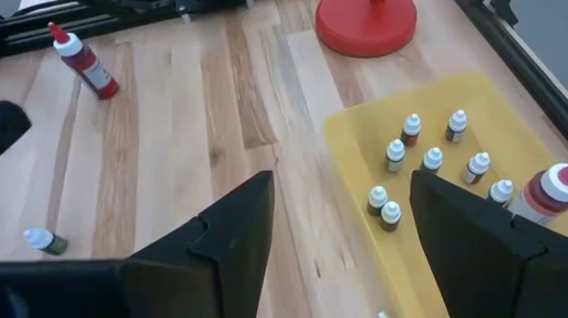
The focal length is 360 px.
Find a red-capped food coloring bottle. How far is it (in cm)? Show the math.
Position in the image: (79, 56)
Opposite edges: (48, 25), (113, 94)
Size in pixels = sqrt((113 - 48)^2 + (94 - 25)^2) = 95 px
True size: about 11.4 cm
Distance from the camera = focal length * true size / size in pixels = 360 * 11.4 / 95 = 43.2 cm
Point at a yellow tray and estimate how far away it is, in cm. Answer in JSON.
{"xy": [365, 126], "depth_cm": 43.4}
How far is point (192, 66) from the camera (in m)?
0.521
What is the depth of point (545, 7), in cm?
177.7
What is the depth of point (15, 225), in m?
0.397
